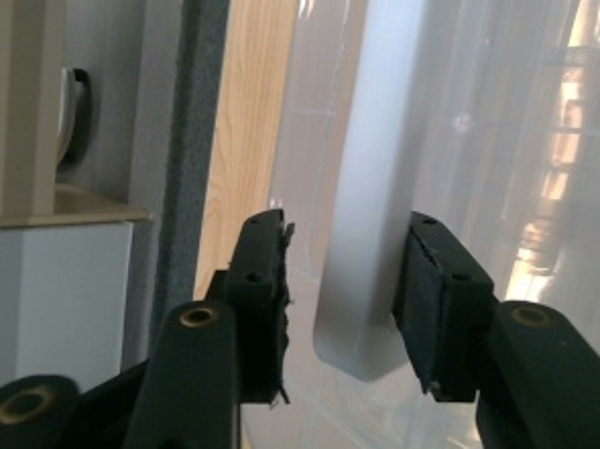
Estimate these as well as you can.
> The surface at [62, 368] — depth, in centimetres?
138.7 cm
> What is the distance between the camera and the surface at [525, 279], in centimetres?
27.4 cm
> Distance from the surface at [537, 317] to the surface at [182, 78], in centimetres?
147.3 cm
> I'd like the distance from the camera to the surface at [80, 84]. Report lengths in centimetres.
176.2 cm
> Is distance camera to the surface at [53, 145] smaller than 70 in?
yes
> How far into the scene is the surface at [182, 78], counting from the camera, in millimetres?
1400 mm
